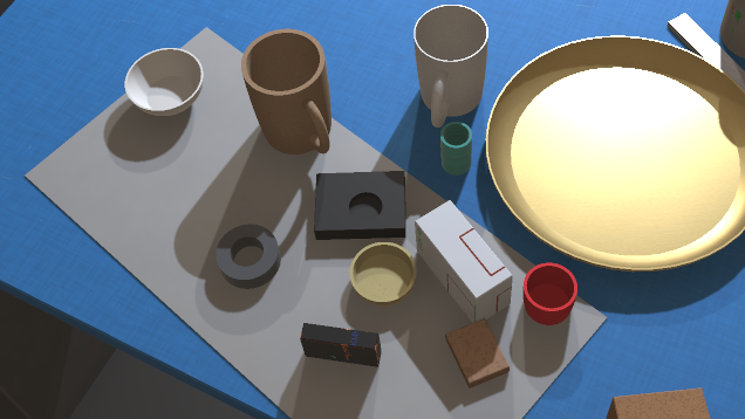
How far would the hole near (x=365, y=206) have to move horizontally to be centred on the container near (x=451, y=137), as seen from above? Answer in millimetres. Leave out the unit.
108

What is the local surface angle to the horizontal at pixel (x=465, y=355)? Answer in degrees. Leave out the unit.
0

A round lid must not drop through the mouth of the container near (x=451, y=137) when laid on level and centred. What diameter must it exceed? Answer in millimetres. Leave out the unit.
25

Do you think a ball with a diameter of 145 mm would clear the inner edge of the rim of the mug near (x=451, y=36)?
no

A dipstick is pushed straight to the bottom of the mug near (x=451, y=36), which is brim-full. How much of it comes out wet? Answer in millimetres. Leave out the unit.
92

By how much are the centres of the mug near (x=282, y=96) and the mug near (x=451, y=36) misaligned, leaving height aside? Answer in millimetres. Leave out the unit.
167

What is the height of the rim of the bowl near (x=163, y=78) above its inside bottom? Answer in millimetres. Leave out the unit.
28

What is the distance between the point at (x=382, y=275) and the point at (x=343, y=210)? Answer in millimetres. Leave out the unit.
76

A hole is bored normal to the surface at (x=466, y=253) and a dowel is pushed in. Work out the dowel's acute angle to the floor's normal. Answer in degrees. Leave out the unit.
0

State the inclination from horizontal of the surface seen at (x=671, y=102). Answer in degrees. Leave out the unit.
0

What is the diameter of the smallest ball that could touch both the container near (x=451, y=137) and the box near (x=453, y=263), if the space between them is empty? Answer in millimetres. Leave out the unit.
64

